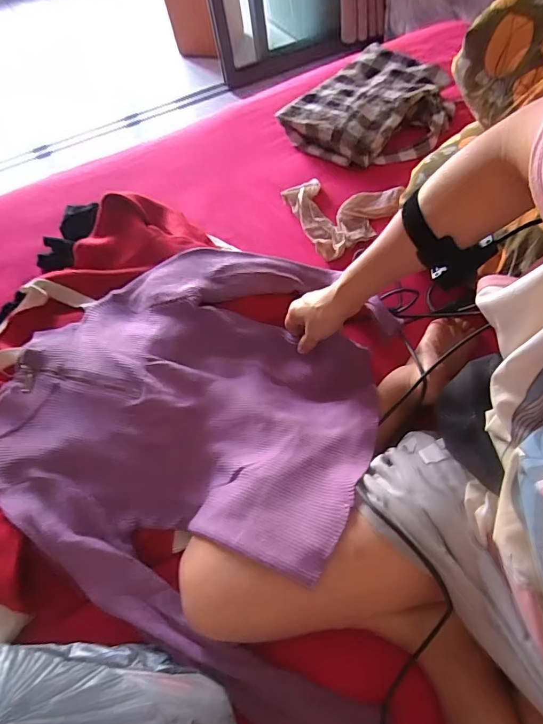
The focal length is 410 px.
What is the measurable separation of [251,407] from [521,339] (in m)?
0.301

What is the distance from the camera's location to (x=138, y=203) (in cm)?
75.3

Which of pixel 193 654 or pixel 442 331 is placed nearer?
pixel 193 654

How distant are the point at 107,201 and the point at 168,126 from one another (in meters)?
1.377

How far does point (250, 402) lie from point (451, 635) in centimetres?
35.5

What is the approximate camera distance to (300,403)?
1.725 feet

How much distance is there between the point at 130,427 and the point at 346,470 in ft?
0.875

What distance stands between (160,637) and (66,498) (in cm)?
19.2

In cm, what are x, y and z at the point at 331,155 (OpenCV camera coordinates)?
(12.6, -36.0, 83.8)

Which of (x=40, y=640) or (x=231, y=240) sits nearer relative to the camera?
(x=40, y=640)

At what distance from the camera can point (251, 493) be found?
41.4cm

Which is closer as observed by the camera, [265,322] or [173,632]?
[173,632]

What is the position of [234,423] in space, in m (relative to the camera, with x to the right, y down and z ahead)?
(-0.040, 0.084, 0.497)

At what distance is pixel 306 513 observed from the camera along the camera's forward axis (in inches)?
15.22

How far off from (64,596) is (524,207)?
0.603 m

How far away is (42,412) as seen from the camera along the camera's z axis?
55.7 cm

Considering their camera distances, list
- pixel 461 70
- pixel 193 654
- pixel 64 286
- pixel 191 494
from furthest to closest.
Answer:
pixel 64 286 > pixel 461 70 > pixel 191 494 > pixel 193 654

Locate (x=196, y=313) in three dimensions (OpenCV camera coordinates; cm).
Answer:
(-9.0, -5.0, 58.0)

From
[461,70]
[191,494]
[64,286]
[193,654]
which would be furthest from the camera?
[64,286]

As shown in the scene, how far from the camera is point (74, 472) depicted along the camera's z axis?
50.3cm

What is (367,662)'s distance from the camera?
38.2cm

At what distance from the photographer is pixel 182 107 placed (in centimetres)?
193.6

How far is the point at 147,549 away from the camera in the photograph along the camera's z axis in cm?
47.0
